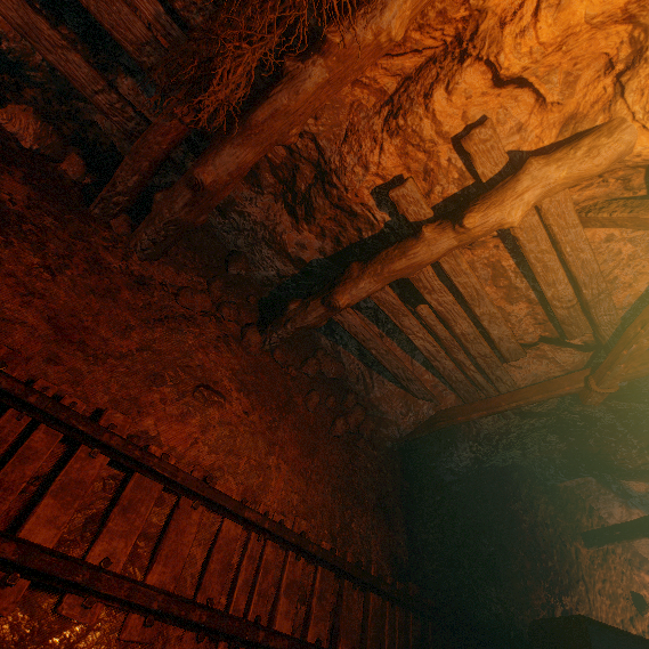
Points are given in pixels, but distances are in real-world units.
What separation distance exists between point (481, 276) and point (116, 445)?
3.76 meters

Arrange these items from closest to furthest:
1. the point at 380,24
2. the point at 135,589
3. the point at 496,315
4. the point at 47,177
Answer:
the point at 380,24, the point at 135,589, the point at 47,177, the point at 496,315

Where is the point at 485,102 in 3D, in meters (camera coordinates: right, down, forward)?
(1.20, -1.65, 2.66)

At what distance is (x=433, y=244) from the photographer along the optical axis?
121 inches

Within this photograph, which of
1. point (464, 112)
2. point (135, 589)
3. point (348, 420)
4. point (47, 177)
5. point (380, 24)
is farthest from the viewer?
point (348, 420)

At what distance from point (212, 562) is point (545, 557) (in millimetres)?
6193

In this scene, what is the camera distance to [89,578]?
217 cm

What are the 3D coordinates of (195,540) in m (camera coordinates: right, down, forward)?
(-0.99, 1.67, 2.86)

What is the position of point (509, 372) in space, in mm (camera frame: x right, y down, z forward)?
(2442, 632, 4716)

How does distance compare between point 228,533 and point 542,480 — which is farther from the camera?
point 542,480

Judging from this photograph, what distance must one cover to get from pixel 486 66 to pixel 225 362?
3255mm

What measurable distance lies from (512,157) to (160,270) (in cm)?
338

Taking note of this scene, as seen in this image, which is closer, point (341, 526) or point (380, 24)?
point (380, 24)

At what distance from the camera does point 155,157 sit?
9.85 feet

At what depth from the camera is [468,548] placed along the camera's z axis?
5618 millimetres

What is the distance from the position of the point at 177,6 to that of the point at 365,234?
2.29 m

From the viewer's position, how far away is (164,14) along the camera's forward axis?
2.50m

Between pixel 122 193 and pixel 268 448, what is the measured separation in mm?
2680

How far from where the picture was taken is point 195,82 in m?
2.49

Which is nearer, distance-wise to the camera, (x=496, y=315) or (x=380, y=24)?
(x=380, y=24)

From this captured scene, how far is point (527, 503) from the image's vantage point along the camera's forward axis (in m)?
6.94

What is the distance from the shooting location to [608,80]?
240cm

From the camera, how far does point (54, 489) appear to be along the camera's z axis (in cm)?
229
